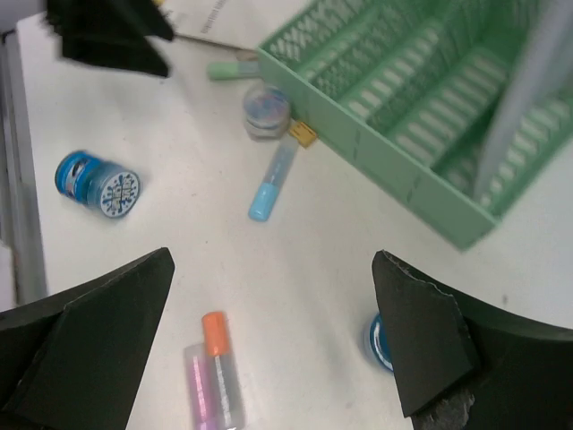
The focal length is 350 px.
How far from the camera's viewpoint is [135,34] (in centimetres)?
28.6

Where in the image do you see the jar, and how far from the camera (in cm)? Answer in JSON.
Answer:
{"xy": [378, 340], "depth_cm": 32.8}

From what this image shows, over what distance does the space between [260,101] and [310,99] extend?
0.07 m

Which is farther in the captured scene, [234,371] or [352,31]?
[352,31]

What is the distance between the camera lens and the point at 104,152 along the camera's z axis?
0.48 m

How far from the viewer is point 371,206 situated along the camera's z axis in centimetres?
42.0

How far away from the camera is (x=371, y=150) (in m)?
0.38

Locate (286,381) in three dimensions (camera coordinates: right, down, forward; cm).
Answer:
(0.0, 16.6, 35.9)

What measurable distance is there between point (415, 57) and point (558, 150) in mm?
217

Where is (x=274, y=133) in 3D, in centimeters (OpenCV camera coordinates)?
(-1.6, -11.1, 44.5)

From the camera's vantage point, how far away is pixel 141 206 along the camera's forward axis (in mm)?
448

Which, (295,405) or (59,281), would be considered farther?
(59,281)

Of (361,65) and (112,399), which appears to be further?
(361,65)

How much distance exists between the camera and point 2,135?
1.722 feet

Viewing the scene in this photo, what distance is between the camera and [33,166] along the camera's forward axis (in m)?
0.49

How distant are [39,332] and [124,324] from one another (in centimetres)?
3.9

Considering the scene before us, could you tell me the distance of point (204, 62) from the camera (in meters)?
0.53
